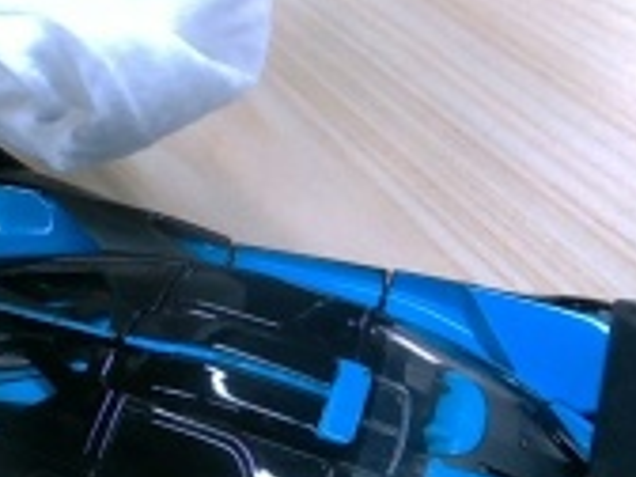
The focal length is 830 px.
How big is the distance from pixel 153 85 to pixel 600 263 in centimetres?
9.2

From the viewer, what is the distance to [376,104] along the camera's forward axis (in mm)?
195

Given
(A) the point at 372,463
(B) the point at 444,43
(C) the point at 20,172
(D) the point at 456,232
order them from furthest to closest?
(B) the point at 444,43 → (D) the point at 456,232 → (C) the point at 20,172 → (A) the point at 372,463

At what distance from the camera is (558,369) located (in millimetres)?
100

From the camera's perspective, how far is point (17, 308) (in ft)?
0.32

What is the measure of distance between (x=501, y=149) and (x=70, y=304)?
115 millimetres

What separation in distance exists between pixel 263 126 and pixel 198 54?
2.74 inches

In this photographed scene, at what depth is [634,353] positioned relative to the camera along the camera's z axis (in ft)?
0.29

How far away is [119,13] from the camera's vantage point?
4.53 inches

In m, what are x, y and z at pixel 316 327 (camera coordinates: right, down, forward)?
(0.000, 0.011, 0.098)

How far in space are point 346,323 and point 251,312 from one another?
0.01m

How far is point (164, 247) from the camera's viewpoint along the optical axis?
104 millimetres

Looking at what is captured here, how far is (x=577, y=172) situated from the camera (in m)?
0.18

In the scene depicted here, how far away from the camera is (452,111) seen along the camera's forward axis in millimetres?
193

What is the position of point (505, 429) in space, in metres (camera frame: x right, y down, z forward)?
(0.020, 0.021, 0.093)

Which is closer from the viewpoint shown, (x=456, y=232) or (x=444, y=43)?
(x=456, y=232)

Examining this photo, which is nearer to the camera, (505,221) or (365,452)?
(365,452)

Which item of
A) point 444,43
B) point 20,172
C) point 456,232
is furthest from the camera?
point 444,43

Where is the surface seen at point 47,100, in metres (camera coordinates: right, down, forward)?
(-0.040, -0.020, 0.119)

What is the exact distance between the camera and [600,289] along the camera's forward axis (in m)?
0.16

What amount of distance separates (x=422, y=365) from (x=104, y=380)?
3.7cm

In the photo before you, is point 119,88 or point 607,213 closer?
point 119,88

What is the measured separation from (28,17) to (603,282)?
111 mm
